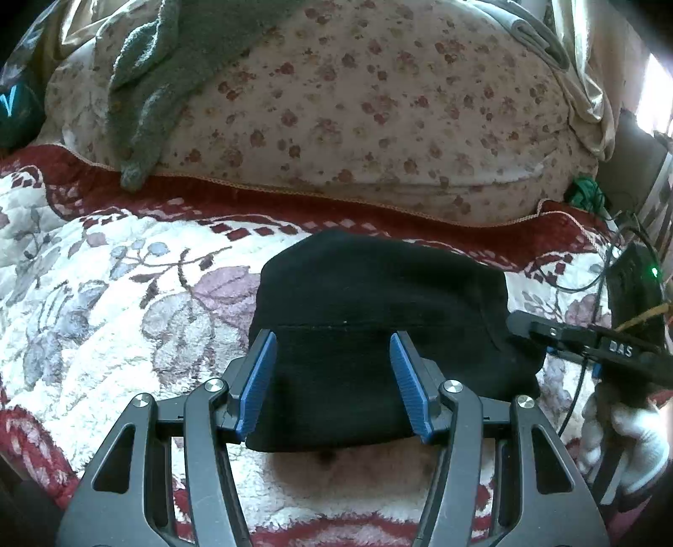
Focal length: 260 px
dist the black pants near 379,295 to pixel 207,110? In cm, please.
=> Roughly 42 centimetres
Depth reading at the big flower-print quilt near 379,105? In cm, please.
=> Roughly 38 centimetres
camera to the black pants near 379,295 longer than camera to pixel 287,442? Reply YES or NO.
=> YES
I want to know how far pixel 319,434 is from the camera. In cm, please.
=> Roughly 11 centimetres
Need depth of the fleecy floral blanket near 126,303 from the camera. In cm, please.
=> Roughly 18 centimetres
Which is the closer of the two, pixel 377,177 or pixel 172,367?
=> Pixel 172,367
